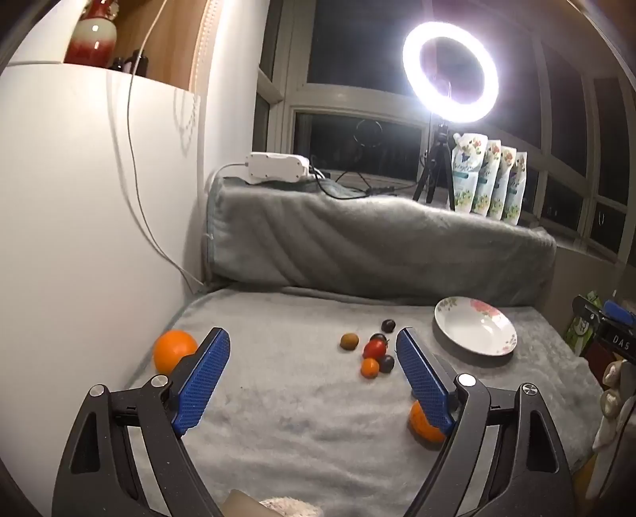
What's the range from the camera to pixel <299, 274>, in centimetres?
47.3 cm
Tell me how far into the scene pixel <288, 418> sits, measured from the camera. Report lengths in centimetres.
23.6 cm
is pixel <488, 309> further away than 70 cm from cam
no
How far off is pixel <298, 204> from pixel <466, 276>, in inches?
14.7 in
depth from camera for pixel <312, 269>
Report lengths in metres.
0.461 m
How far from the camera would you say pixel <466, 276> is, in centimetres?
44.3 cm
